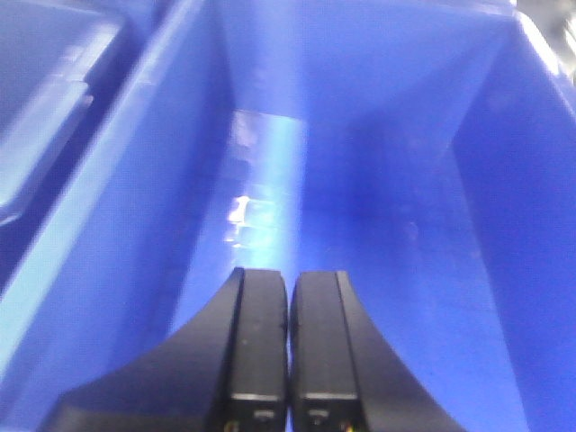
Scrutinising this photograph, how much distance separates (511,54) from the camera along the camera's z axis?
1.484 feet

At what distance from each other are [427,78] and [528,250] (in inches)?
8.95

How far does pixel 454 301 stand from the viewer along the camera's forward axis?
1.321 feet

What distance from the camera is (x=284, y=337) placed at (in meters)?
0.09

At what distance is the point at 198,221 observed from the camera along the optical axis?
432mm

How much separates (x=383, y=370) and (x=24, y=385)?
0.17m

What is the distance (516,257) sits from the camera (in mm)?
390

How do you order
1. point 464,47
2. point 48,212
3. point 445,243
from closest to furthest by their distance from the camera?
1. point 48,212
2. point 445,243
3. point 464,47

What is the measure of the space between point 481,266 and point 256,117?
0.997 ft

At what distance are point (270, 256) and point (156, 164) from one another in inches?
5.75

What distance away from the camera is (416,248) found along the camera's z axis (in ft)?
1.45

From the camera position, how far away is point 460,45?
48.2 cm

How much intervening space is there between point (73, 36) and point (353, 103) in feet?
1.00

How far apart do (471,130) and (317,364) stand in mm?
489

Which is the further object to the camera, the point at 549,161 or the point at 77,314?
the point at 549,161

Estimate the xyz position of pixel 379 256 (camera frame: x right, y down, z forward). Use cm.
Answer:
(9.9, 5.8, 43.0)

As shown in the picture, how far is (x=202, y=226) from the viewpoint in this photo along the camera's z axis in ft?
1.41

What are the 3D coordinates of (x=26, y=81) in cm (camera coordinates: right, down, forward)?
(-23.4, -10.8, 41.9)

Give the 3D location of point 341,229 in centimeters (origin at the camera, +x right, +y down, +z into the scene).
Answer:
(6.5, 3.3, 44.8)

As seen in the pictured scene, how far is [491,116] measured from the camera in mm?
471

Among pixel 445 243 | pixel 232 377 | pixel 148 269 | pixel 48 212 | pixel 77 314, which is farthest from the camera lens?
pixel 445 243

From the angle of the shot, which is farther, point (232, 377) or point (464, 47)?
point (464, 47)

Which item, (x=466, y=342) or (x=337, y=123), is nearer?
(x=466, y=342)
